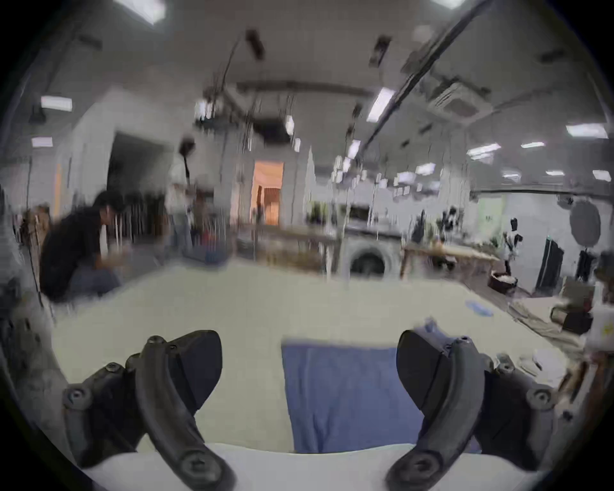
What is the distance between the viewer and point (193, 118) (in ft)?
14.287

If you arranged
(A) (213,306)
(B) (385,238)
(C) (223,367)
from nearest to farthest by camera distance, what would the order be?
1. (C) (223,367)
2. (A) (213,306)
3. (B) (385,238)

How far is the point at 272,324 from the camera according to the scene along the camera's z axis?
0.591 meters

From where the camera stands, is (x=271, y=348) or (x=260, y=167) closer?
(x=271, y=348)

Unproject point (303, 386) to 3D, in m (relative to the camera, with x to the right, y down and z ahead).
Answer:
(-0.009, 0.343, 0.359)

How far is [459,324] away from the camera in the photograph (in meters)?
0.601

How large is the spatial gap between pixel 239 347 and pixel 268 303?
283 mm

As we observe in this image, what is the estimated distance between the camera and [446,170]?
17.076 feet

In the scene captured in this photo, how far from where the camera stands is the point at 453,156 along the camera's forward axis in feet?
15.963

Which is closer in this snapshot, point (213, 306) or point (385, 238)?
point (213, 306)

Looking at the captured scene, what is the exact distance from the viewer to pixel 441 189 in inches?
220.83

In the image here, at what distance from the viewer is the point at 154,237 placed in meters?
3.465

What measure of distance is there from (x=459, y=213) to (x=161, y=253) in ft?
28.815

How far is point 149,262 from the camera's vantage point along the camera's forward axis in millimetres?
2222

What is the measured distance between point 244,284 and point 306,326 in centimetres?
40.7

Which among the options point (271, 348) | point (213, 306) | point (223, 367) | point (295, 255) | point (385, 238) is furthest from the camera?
point (295, 255)

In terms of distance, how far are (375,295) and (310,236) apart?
0.911m

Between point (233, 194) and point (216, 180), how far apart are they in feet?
2.810

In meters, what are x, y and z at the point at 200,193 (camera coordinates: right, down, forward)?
(-3.084, -1.516, 4.542)

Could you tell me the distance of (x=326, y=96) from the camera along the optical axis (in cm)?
532.7

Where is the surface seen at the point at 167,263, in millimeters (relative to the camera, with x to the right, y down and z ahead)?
(-2219, 273, 2327)

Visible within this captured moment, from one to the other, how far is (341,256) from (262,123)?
4945 mm
